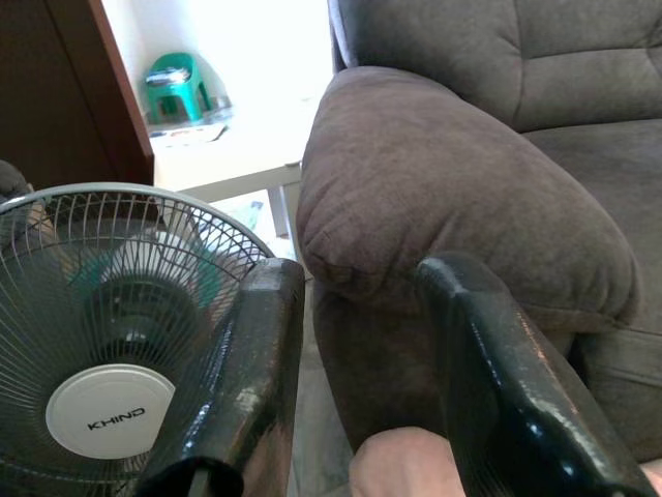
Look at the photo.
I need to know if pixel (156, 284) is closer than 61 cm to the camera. Yes
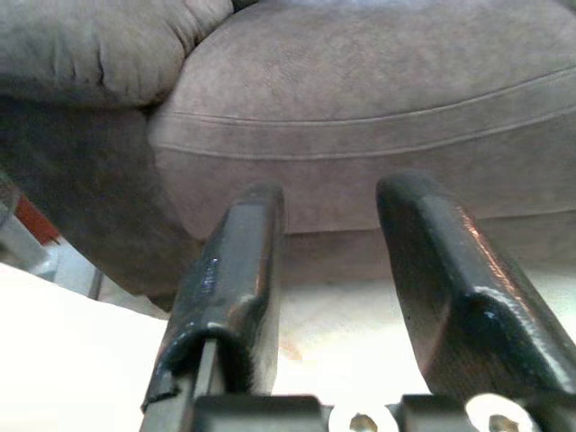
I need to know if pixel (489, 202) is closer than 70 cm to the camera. Yes
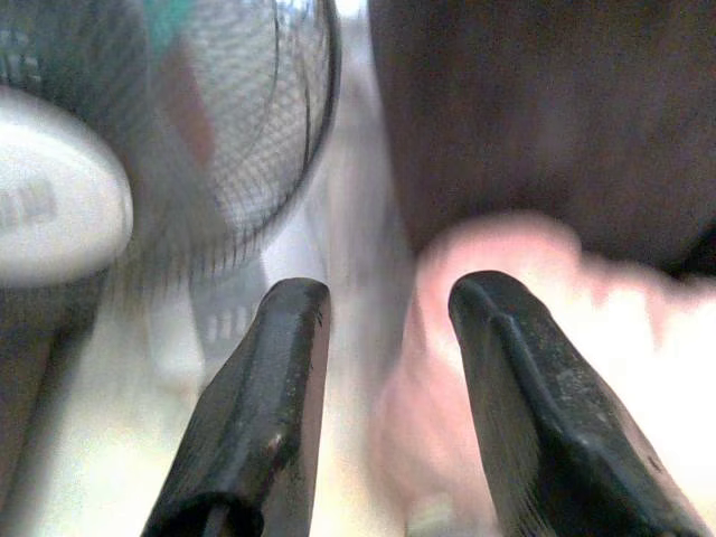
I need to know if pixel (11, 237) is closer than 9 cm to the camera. No
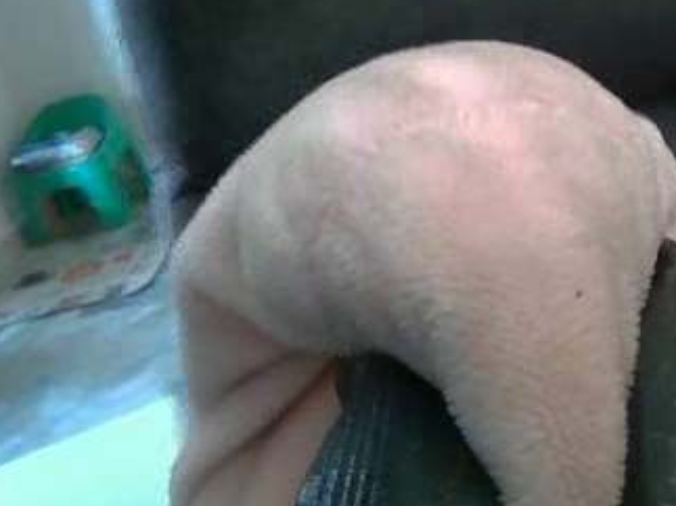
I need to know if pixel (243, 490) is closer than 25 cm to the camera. Yes
